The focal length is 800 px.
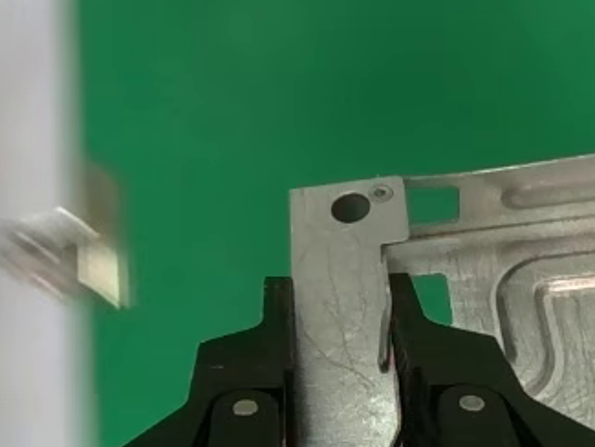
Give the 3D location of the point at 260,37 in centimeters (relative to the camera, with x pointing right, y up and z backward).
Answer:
(-1.8, 9.1, -40.0)

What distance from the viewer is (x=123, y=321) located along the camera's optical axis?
1.190 feet

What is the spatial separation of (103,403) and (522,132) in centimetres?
21.4

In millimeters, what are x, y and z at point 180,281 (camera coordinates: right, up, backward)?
(-53, -27, -360)

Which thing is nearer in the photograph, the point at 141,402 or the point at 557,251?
the point at 557,251

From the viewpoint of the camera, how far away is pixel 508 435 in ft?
0.359

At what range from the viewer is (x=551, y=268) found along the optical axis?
7.54 inches

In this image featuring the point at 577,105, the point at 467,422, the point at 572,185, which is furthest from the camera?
the point at 577,105

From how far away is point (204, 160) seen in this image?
0.383m

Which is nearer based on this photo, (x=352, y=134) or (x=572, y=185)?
(x=572, y=185)

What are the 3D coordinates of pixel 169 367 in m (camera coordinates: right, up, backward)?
(-0.056, -0.063, -0.344)

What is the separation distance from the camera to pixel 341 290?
0.526ft

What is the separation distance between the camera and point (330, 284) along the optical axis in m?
0.161

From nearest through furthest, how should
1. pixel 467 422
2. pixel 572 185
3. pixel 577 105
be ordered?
pixel 467 422, pixel 572 185, pixel 577 105

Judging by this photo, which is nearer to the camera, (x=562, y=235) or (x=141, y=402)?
(x=562, y=235)

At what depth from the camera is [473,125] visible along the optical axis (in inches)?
13.35

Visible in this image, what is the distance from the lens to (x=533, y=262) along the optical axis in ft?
0.632

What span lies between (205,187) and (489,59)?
0.455 feet

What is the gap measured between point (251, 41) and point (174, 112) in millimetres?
52

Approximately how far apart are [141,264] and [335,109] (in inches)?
4.52

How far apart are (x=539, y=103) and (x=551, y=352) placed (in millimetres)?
175

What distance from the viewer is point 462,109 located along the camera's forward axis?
34.4cm
